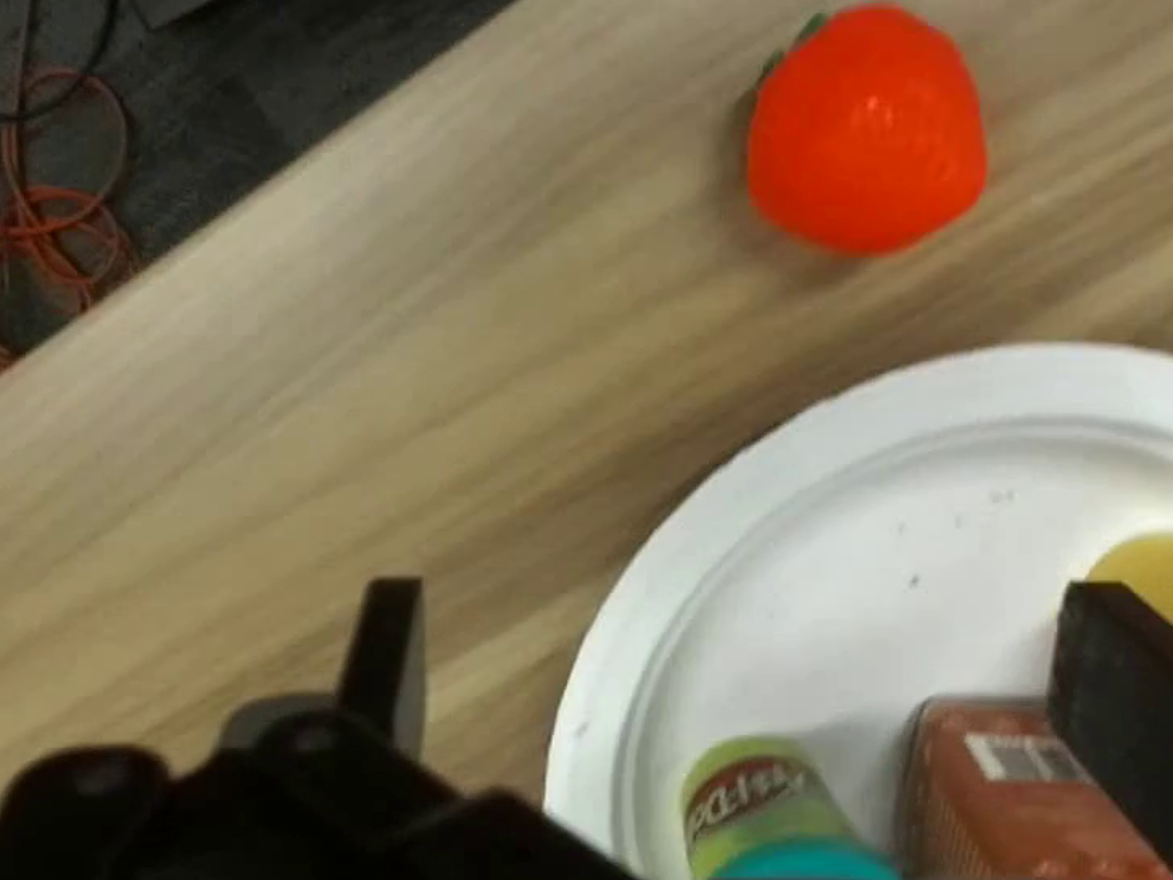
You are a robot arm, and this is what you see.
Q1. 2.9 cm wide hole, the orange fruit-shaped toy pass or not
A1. no

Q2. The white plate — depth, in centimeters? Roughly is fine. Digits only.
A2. 29

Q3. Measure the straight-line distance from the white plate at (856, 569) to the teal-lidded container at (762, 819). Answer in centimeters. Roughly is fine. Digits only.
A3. 6

